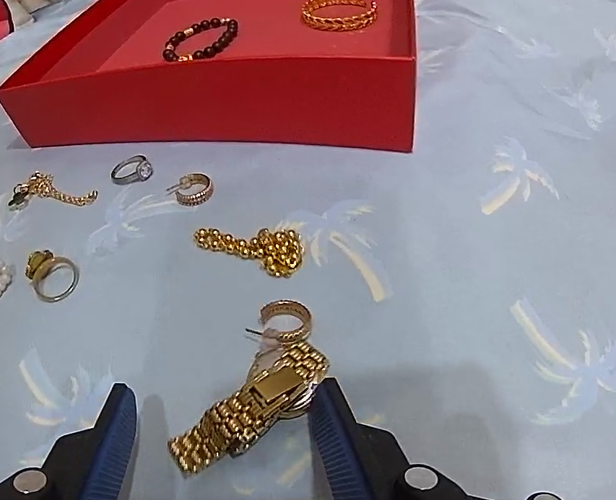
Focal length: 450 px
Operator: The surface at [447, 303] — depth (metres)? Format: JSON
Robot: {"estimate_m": 0.146}
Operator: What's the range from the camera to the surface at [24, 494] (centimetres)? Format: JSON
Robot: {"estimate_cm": 6.0}
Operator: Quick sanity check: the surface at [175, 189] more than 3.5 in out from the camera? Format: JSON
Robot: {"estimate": true}
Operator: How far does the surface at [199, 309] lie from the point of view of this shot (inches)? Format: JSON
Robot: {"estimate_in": 5.9}
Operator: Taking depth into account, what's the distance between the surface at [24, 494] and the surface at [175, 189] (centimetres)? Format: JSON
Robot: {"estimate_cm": 15.6}
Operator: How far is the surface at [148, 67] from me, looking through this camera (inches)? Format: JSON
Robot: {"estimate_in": 7.4}
